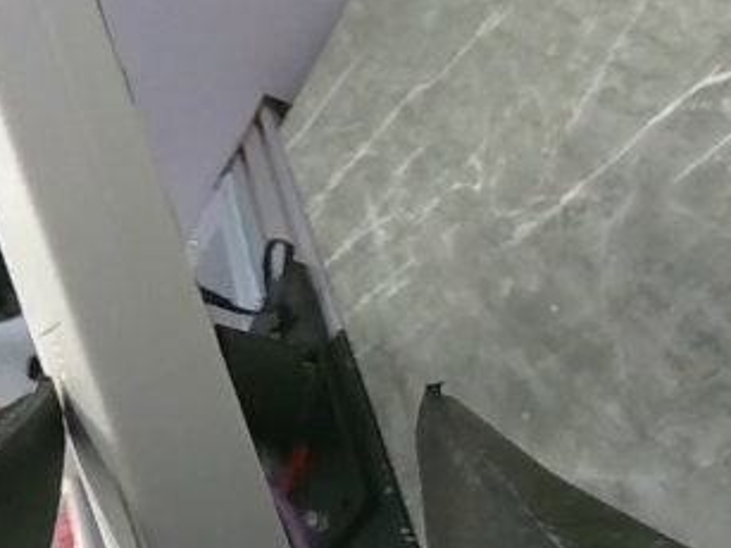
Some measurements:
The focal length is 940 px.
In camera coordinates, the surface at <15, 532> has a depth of 113 mm.
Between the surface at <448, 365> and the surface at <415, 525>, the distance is 73 mm.
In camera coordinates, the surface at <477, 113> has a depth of 477 mm.
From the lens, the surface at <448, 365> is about 434 mm away.
